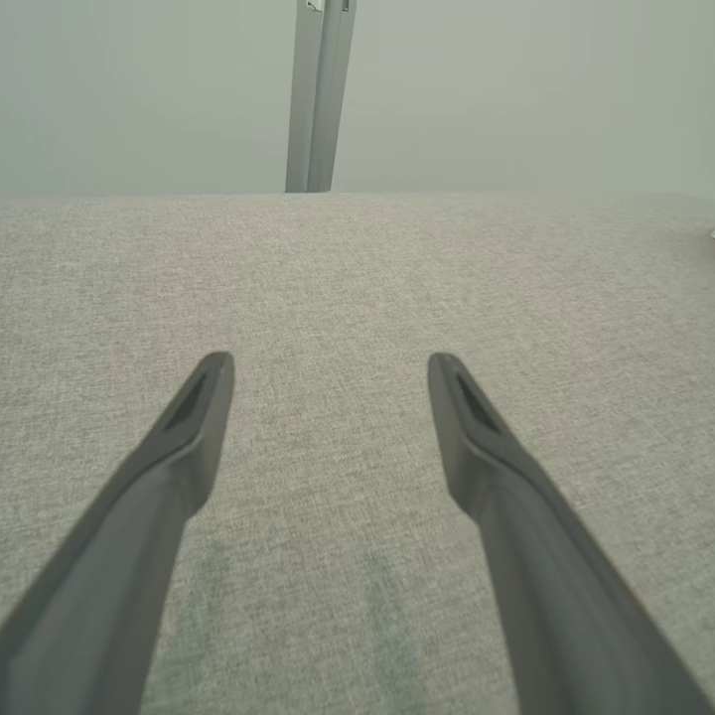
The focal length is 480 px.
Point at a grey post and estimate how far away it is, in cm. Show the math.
Pixel: (317, 98)
Edges: (291, 94), (342, 97)
Span in pixels = sqrt((342 - 291)^2 + (97 - 94)^2) = 51 px
True span ≈ 6.6 cm
Depth = focal length * true span / span in pixels = 480 * 6.6 / 51 = 62.1 cm
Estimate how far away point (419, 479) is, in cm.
16.1
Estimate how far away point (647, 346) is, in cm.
23.9
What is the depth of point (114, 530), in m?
0.068
